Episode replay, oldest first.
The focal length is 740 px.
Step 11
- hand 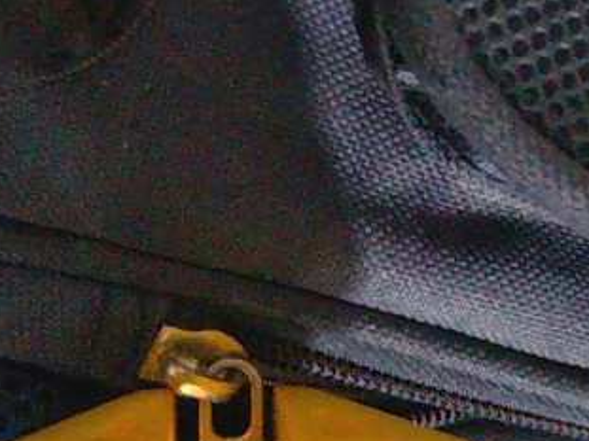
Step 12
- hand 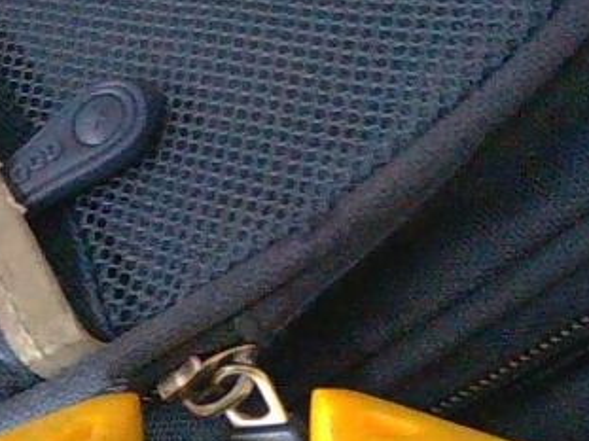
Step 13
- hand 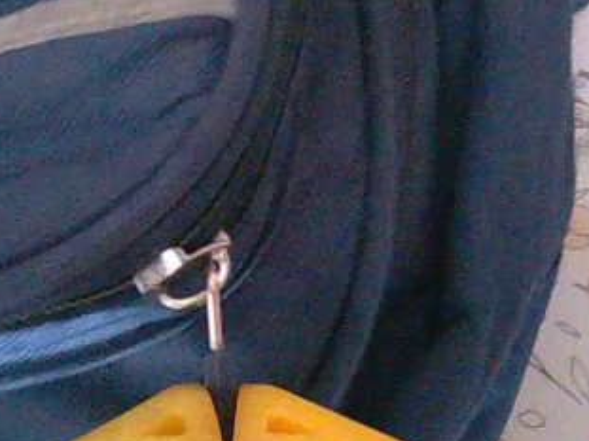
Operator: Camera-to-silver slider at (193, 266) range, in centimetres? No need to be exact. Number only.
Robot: 10
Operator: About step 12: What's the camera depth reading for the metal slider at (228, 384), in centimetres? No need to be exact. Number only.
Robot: 10
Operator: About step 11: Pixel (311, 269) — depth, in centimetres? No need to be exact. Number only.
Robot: 9
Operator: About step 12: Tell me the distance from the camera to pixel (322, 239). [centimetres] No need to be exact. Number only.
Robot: 9
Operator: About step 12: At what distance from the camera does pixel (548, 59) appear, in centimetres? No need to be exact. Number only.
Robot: 9
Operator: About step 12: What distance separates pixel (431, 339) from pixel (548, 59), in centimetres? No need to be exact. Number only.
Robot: 4
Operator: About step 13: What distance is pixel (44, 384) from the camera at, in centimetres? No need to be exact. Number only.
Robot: 11
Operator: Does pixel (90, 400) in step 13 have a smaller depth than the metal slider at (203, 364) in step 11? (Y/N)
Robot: N
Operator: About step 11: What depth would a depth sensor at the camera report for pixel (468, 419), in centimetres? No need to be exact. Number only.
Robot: 10
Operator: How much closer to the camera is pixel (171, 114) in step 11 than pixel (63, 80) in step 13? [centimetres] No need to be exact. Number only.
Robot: 2
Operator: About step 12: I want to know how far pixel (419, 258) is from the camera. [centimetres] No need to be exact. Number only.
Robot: 11
